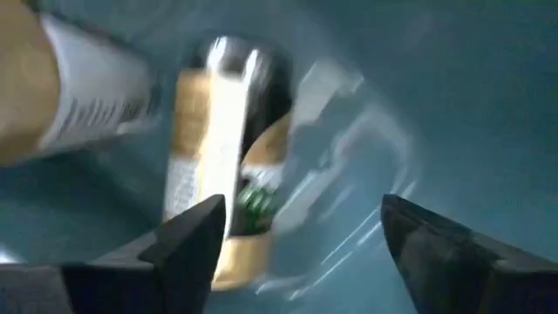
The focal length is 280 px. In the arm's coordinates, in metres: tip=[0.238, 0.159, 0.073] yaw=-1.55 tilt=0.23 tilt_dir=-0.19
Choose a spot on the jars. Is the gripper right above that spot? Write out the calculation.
Jars: at (214, 166)
Where the gripper would land: (291, 173)
Gap right in the picture ≈ -0.037 m
Gap up in the picture ≈ 0.017 m
Picture right, in the arm's axes = (cos(yaw), sin(yaw)) = (cos(-1.55), sin(-1.55)) = (0.021, -1.000)
Picture up, in the arm's axes = (-sin(yaw), cos(yaw)) = (1.000, 0.021)
Move = gap right * picture right + gap up * picture up = -0.037 * (0.021, -1.000) + 0.017 * (1.000, 0.021) = (0.016, 0.037) m
New position = tip + move = (0.238, 0.159) + (0.016, 0.037) = (0.254, 0.196) m
Distance to move = sqrt(0.016^2 + 0.037^2) = 0.040 m
Lined up (within 0.02 m)? 0.040 >= 0.02, so no
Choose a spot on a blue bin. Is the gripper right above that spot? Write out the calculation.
Blue bin: at (453, 97)
Where the gripper would land: (291, 173)
Gap right in the picture ≈ 0.110 m
Gap up in the picture ≈ 0.051 m
Picture right, in the arm's axes = (cos(yaw), sin(yaw)) = (cos(-1.55), sin(-1.55)) = (0.021, -1.000)
Picture up, in the arm's axes = (-sin(yaw), cos(yaw)) = (1.000, 0.021)
Move = gap right * picture right + gap up * picture up = 0.110 * (0.021, -1.000) + 0.051 * (1.000, 0.021) = (0.053, -0.109) m
New position = tip + move = (0.238, 0.159) + (0.053, -0.109) = (0.291, 0.050) m
Distance to move = sqrt(0.053^2 + (-0.109)^2) = 0.121 m
Lined up (within 0.02 m)? 0.121 >= 0.02, so no
